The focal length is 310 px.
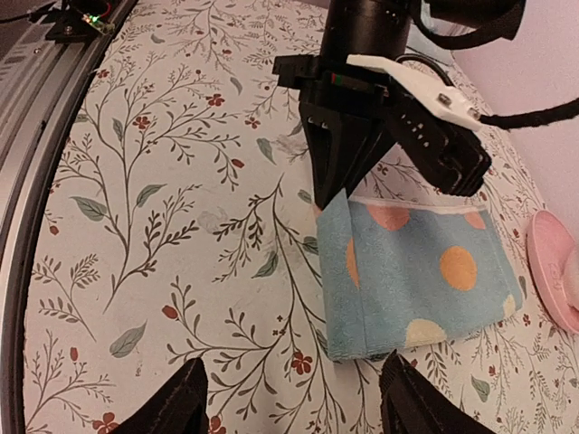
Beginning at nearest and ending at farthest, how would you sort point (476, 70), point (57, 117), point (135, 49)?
point (57, 117) < point (135, 49) < point (476, 70)

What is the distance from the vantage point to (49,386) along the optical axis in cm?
12.6

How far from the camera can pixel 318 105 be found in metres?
0.17

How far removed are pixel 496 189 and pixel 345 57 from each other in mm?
347

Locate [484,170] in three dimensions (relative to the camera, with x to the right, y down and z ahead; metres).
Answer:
(0.083, -0.019, 0.114)

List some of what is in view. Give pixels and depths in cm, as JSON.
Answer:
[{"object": "towel", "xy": [416, 281], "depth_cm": 23.4}]

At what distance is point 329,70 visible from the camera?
0.512 ft

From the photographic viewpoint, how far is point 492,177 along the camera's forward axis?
39.5 cm

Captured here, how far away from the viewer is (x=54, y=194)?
0.18 meters

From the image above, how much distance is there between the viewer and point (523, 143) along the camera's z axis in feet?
1.64

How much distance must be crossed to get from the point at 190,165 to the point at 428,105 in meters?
0.18

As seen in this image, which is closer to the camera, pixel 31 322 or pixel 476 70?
pixel 31 322

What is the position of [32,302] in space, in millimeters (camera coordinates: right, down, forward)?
(-168, 57, 146)

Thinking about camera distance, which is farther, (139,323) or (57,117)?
(57,117)

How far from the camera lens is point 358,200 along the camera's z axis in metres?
0.27

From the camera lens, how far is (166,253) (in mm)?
196

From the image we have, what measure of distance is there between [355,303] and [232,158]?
15.3cm

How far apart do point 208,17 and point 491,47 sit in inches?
24.65
